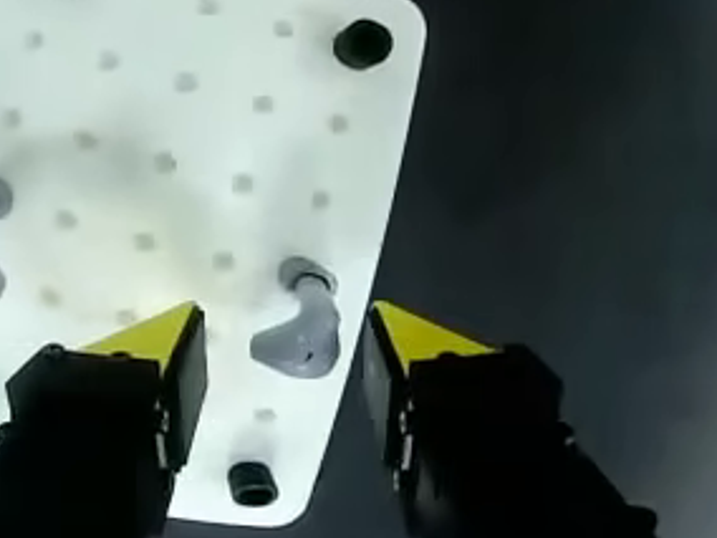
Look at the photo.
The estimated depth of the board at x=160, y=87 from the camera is 11.6 centimeters.
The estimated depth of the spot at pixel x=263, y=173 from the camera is 13.0 centimeters.
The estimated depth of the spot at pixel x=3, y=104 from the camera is 10.3 centimeters.
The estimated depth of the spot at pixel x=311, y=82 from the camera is 12.9 centimeters.
